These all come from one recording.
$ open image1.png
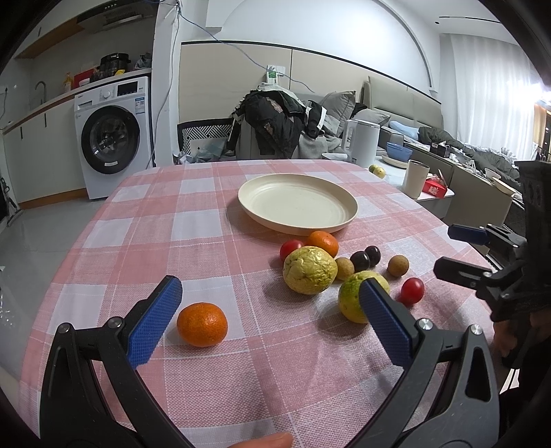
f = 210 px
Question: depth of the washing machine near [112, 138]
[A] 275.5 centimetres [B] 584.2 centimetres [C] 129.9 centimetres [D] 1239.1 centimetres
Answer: C

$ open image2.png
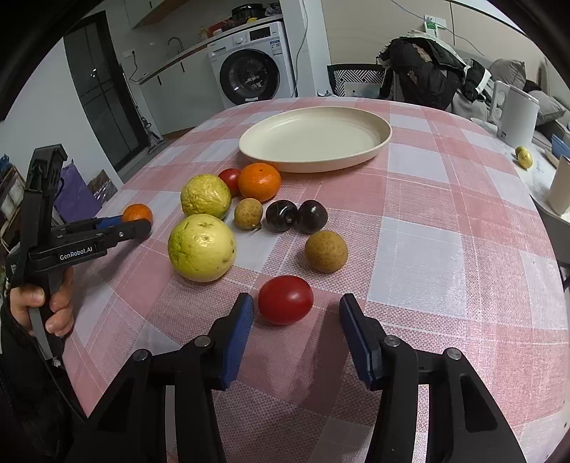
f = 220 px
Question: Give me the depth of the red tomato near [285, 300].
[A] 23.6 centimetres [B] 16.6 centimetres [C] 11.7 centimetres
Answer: C

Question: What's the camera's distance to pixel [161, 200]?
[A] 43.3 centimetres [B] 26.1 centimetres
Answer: B

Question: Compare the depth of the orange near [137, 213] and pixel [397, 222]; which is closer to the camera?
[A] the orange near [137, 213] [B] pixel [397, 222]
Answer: B

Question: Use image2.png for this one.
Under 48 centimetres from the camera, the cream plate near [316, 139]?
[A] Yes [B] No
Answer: A

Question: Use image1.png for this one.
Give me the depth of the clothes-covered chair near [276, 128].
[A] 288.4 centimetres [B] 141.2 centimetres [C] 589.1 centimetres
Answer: B

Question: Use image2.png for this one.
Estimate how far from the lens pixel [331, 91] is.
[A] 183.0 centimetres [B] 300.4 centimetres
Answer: A

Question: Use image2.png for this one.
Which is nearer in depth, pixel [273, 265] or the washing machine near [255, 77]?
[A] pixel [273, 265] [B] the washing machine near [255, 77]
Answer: A

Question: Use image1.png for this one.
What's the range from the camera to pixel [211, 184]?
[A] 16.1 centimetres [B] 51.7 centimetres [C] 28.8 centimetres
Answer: B

